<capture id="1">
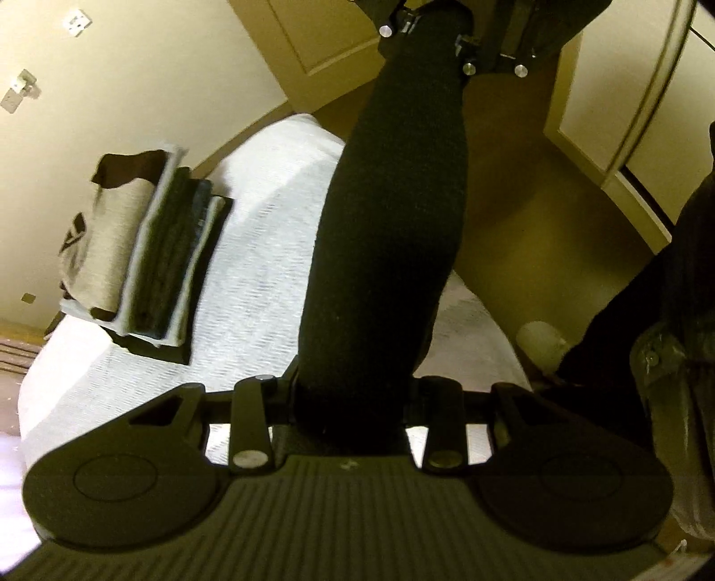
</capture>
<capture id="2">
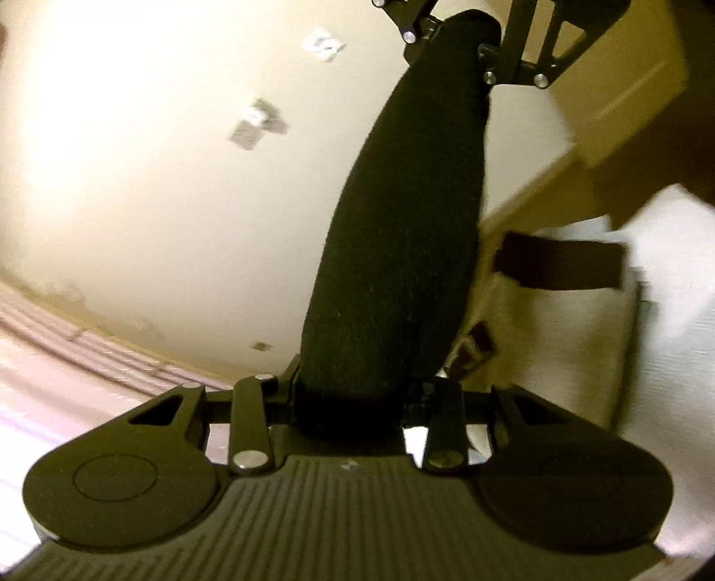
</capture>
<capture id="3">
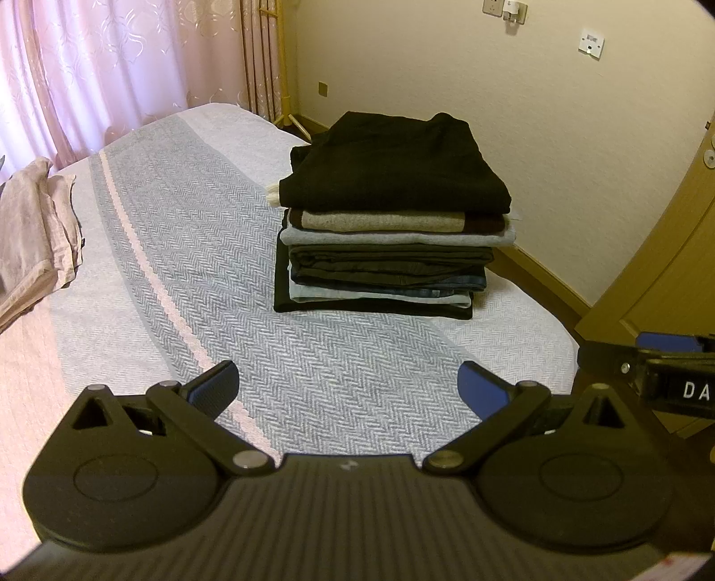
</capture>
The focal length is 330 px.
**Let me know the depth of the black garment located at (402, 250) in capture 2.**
Approximately 89 millimetres.

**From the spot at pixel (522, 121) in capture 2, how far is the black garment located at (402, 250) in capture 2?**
About 1322 millimetres.

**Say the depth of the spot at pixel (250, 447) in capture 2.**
Somewhere near 67 millimetres.

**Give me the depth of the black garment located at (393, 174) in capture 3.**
I'd estimate 379 millimetres.

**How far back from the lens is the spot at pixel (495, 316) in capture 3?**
That's 501 millimetres.

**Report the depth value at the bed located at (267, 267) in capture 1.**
It's roughly 547 millimetres from the lens.

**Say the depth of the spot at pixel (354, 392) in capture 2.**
Around 96 millimetres.

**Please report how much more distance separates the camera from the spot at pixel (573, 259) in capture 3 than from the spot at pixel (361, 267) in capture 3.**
About 795 millimetres further away.

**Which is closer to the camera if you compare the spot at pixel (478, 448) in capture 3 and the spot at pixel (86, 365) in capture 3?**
The spot at pixel (478, 448) in capture 3 is closer to the camera.

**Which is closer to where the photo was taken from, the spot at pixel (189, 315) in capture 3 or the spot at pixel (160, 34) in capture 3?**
It looks like the spot at pixel (189, 315) in capture 3 is nearer.

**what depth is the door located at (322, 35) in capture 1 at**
The depth is 1091 millimetres.

